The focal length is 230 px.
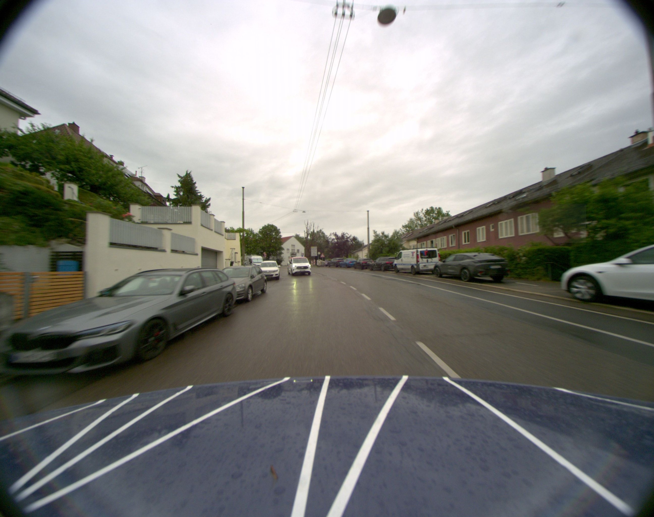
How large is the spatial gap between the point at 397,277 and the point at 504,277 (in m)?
6.51

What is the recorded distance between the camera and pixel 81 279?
6.66 m

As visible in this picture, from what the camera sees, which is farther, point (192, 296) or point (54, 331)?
point (192, 296)

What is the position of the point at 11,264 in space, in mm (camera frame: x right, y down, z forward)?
(-8342, 83, 6053)

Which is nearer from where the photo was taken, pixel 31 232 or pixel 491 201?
pixel 31 232

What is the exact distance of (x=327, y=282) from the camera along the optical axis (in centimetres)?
1646

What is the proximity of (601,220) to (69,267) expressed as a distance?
17.9 metres

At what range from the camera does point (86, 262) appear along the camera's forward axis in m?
6.84

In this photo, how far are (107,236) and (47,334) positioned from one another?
5.45 m

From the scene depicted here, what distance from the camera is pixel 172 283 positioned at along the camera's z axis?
5129mm

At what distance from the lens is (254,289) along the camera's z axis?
9.98 meters

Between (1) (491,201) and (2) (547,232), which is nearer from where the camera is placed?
(2) (547,232)

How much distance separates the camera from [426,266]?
16692 mm

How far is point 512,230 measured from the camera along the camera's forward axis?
1919cm

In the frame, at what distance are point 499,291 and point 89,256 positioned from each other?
1425 cm

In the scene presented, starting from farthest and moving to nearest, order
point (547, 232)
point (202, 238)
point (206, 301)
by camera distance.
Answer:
point (547, 232)
point (202, 238)
point (206, 301)

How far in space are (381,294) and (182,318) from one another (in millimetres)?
7368

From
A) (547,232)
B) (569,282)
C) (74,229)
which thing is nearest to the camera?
(569,282)

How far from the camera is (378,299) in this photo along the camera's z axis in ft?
29.0

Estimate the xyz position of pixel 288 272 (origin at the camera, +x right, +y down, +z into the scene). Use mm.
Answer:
(-5148, 1522, 29651)

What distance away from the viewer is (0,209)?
6.81m

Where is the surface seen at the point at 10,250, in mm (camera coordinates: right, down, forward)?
(-8301, -265, 6009)

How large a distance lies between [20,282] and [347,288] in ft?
35.3
